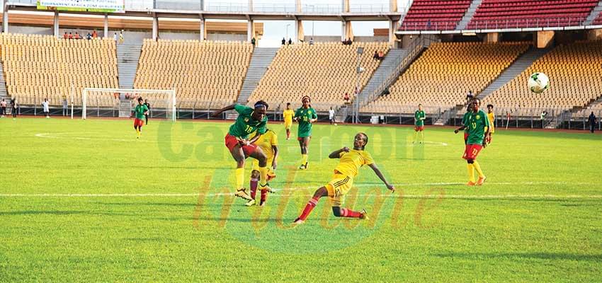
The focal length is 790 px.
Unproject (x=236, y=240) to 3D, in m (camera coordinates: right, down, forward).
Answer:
(-0.81, 1.24, 9.93)

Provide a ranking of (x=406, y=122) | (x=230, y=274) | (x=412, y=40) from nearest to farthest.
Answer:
1. (x=230, y=274)
2. (x=406, y=122)
3. (x=412, y=40)

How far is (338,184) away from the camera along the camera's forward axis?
1045 centimetres

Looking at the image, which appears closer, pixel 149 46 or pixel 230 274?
pixel 230 274

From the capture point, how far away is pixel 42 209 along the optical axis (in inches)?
484

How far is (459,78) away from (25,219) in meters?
55.4

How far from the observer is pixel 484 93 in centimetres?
6075

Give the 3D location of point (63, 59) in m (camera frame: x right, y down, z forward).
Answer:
(-22.00, -7.64, 73.19)

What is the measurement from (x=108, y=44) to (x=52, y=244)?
7016 centimetres

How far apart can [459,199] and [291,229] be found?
16.4 feet

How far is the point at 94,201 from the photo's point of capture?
43.6 feet

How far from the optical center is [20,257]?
8.68 m

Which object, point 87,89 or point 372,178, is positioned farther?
point 87,89

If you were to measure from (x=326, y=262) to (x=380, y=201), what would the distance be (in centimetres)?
531

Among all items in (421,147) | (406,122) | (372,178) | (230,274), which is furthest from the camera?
(406,122)

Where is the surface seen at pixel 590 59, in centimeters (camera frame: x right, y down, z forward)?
(2228, -635, 6088)

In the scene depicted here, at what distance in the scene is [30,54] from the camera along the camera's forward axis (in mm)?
72812

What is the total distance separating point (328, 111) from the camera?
64.9 metres

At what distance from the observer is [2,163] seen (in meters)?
20.5

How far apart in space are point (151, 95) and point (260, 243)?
61927mm

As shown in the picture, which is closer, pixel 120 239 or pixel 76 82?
pixel 120 239

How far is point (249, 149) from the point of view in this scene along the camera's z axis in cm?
1414

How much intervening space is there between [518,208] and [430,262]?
5091mm
